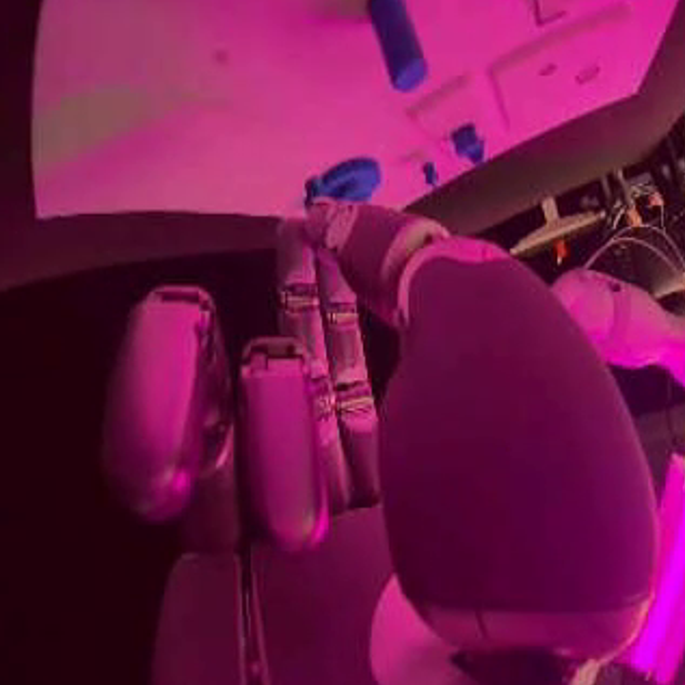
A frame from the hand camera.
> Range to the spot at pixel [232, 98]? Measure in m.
0.132m
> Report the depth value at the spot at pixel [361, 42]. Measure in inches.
4.7in
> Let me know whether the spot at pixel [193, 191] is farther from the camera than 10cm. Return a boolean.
True
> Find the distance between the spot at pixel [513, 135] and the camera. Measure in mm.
242mm
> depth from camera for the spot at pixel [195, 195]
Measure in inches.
7.9in
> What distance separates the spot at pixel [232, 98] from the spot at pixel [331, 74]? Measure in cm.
5.6cm
